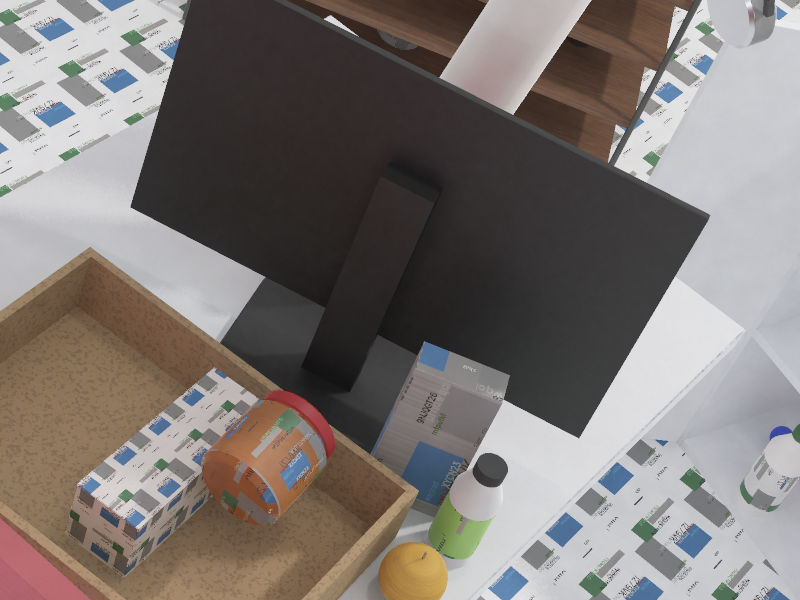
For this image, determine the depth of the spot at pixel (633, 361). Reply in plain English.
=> 2.10 m from the camera.
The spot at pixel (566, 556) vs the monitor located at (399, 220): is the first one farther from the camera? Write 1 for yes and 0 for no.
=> 1
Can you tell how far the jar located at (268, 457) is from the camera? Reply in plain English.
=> Somewhere near 1.67 m.
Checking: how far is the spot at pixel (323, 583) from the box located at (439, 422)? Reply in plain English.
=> About 0.20 m, straight-line.
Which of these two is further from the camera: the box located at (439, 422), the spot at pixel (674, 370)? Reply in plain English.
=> Probably the spot at pixel (674, 370).
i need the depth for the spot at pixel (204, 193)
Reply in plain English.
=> Roughly 1.87 m from the viewpoint.
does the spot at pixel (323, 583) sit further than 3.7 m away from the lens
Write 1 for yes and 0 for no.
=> 0
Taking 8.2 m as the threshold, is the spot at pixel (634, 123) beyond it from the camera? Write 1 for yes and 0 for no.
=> 0
